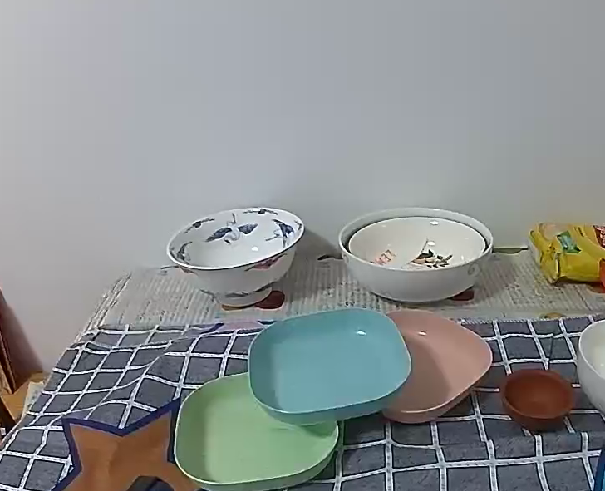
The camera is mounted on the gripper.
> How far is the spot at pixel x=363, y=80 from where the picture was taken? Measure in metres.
Measured from the camera, the spot at pixel x=363, y=80 is 0.675 meters away.
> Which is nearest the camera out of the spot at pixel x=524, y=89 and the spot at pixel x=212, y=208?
Between the spot at pixel x=524, y=89 and the spot at pixel x=212, y=208, the lens is nearest to the spot at pixel x=524, y=89.
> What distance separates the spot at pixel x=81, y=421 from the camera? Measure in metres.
Relative to the camera, the spot at pixel x=81, y=421 sits at a depth of 0.452 meters.
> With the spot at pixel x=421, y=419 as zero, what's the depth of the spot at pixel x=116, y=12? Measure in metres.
Taking the spot at pixel x=421, y=419 as the reference, the spot at pixel x=116, y=12 is farther away by 0.227 meters.
